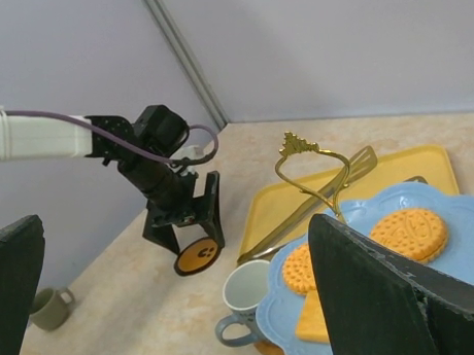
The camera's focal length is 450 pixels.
Input: Would a 9 centimetres advance of the TCP along its approach vector fall short of the round orange biscuit near x=410, y=231? Return JSON.
Output: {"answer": false}
Input: how much do we shift the wrist sideways to center the fingers on the round orange biscuit near x=410, y=231
Give it in centimetres. Return JSON. Positive means right.
Output: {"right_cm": 14.6}
